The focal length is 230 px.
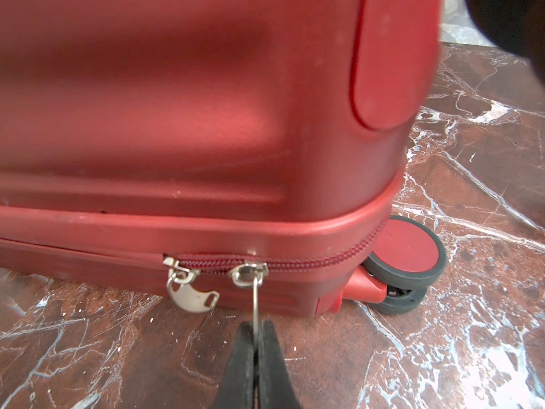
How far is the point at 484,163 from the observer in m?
0.277

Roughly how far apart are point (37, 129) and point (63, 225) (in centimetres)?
4.4

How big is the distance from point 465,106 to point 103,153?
442 mm

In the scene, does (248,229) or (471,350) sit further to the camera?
(471,350)

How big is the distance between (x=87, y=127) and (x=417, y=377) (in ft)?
0.743

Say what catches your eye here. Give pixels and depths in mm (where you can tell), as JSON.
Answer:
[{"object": "small silver slider", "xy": [248, 274], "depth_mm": 101}, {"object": "dark red coil zip track", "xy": [321, 261]}, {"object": "red-and-grey double wheel", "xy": [406, 251], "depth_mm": 163}]

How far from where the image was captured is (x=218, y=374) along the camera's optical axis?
17.1cm

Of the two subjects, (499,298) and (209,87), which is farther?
(499,298)

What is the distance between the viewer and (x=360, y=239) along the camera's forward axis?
95 millimetres

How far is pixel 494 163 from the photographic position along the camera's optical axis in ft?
0.906

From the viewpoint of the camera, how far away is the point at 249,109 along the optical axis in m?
0.058

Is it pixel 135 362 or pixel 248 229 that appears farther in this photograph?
pixel 135 362

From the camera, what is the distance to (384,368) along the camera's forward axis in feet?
0.551

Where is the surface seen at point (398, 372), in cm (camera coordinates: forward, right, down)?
(16.7, 8.7, 10.9)

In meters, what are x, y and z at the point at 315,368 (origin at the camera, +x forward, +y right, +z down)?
(0.170, 0.030, 0.112)

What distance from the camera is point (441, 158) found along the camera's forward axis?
287 mm

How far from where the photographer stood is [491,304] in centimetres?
18.9

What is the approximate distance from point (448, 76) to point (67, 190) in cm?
52.3
